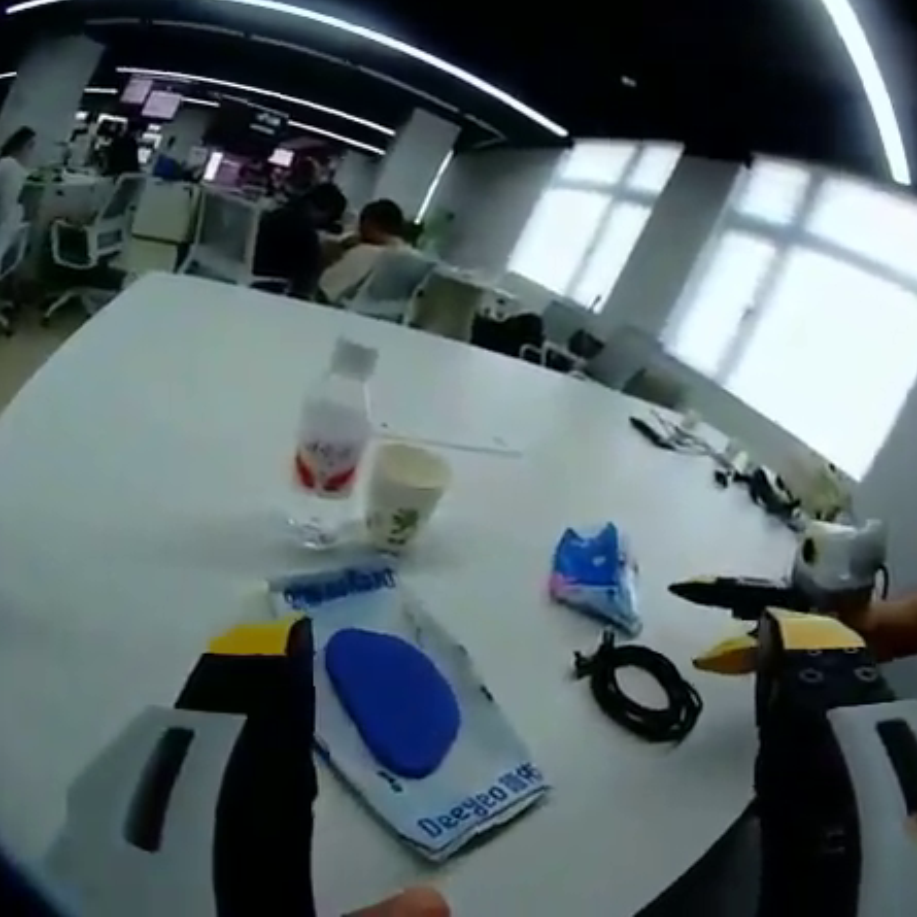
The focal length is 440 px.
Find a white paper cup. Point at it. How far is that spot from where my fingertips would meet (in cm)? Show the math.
Where the fingertips would meet: pixel (512, 605), depth ≈ 12.4 cm
White paper cup: pixel (406, 485), depth ≈ 33.2 cm
Forward = object depth − fingertip depth = 33.2 − 12.4 = 20.8 cm
Right of the fingertips ≈ -8.7 cm
Down from the fingertips ≈ -1.3 cm
Total distance = √(forward² + right² + down²) = √(20.8² + (-8.7)² + (-1.3)²) = 22.6 cm
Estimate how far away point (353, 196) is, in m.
5.181
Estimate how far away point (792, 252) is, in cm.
223.1
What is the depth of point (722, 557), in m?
0.678
